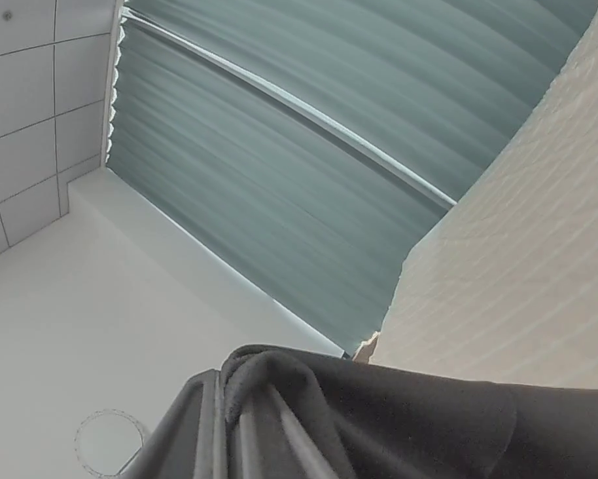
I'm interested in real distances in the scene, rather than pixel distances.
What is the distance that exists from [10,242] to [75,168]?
37.18 inches

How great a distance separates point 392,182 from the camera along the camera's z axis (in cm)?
194.7

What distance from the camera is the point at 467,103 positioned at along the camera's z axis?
1.565 meters

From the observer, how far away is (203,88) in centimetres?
209.0

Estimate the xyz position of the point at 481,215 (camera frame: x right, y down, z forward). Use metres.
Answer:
(0.667, -0.074, 1.206)

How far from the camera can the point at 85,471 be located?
5.832 feet

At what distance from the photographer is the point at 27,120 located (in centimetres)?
182.9

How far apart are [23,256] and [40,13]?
2083mm

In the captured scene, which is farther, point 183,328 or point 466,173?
point 183,328

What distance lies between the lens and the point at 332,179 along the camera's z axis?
83.02 inches

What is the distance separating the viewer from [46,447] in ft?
5.689

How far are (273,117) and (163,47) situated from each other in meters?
0.973

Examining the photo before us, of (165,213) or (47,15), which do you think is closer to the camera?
(47,15)

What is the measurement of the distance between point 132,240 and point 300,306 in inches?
60.37

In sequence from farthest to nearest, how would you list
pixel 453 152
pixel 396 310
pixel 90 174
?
pixel 90 174, pixel 453 152, pixel 396 310

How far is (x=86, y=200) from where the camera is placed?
2.683 m

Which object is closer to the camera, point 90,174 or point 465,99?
point 465,99

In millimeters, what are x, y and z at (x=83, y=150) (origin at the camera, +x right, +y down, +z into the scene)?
(-1932, -787, 2586)

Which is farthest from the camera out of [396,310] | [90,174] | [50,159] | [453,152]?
[90,174]

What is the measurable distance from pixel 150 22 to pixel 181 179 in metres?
1.258

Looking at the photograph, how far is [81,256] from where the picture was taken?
8.717 feet

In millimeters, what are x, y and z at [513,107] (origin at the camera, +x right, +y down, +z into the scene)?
(1067, -594, 1488)

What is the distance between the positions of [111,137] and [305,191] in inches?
76.27
